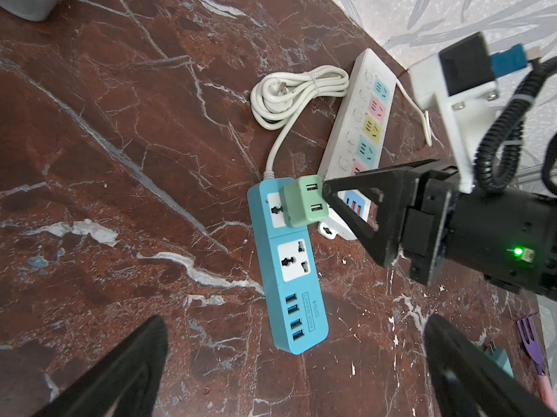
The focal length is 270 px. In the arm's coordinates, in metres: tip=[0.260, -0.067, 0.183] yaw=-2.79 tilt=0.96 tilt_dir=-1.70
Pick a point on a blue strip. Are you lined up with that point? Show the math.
Blue strip: pixel (293, 285)
Where the gripper would land, going straight down: (181, 305)
Gap right in the picture ≈ 0.096 m
Gap up in the picture ≈ 0.015 m
Picture right, in the arm's axes = (cos(yaw), sin(yaw)) = (cos(-2.79), sin(-2.79)) = (-0.939, -0.344)
Picture up, in the arm's axes = (-sin(yaw), cos(yaw)) = (0.344, -0.939)
Move = gap right * picture right + gap up * picture up = 0.096 * (-0.939, -0.344) + 0.015 * (0.344, -0.939) = (-0.085, -0.047) m
New position = tip + move = (0.260, -0.067) + (-0.085, -0.047) = (0.175, -0.114) m
Length of the move = sqrt((-0.085)^2 + (-0.047)^2) = 0.097 m
Lined up (within 0.02 m)? 0.097 >= 0.02, so no
